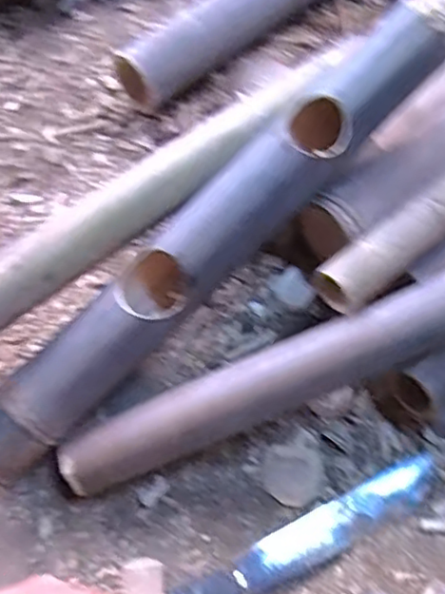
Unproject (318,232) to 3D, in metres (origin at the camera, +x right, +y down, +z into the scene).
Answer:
(0.104, -0.070, 0.690)

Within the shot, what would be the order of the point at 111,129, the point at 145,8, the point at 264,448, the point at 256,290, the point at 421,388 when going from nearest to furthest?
the point at 421,388 → the point at 264,448 → the point at 256,290 → the point at 111,129 → the point at 145,8

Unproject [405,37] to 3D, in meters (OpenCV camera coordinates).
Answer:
(0.176, -0.250, 0.598)

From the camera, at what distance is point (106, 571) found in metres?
0.586

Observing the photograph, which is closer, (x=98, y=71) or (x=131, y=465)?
(x=131, y=465)

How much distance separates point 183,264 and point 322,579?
0.999ft

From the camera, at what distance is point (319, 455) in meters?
0.633

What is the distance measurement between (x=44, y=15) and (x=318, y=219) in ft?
1.709

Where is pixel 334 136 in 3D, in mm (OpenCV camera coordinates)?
(106, -153, 599)

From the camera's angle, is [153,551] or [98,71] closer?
[153,551]

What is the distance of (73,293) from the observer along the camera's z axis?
2.368ft

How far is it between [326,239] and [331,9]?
0.449m

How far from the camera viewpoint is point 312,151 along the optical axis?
0.596m

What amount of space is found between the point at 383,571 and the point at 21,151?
627 mm

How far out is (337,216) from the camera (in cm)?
61.3

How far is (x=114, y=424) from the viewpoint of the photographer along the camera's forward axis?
1.911 feet

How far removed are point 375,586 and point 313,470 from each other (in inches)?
4.30

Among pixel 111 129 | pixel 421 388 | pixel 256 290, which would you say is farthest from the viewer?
pixel 111 129

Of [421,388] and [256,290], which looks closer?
[421,388]

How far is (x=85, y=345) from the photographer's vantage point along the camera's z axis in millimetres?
575

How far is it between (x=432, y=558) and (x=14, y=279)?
0.441m

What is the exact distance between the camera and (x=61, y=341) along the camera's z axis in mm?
583

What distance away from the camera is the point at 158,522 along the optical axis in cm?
60.8
